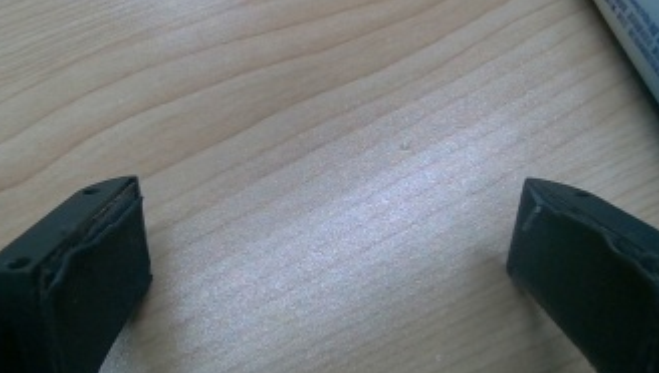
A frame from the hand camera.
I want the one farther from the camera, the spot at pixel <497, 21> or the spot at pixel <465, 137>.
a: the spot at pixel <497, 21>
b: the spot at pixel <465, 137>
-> a
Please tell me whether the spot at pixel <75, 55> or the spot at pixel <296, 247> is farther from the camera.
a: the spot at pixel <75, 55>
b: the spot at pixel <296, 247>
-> a
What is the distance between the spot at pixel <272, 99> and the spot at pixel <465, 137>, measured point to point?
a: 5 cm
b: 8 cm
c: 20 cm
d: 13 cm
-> a
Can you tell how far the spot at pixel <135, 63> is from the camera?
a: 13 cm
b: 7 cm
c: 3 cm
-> a
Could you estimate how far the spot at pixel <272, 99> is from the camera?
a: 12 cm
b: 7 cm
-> a
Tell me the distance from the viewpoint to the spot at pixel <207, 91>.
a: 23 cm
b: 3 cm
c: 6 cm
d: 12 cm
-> d
